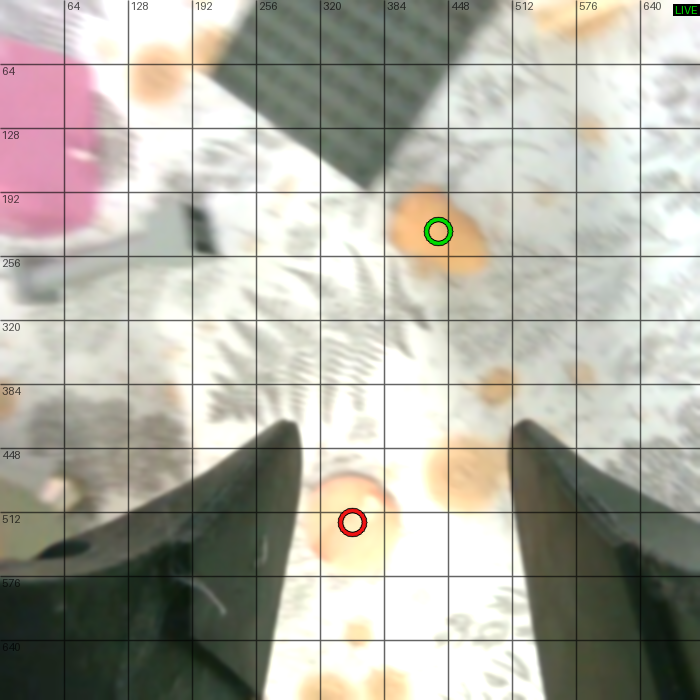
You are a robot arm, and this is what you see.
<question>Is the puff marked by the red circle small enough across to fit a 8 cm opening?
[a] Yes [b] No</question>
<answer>a</answer>
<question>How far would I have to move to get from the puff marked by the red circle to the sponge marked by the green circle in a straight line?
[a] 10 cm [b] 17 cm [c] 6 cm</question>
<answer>b</answer>
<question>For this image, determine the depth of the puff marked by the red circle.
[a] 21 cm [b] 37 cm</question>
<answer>b</answer>
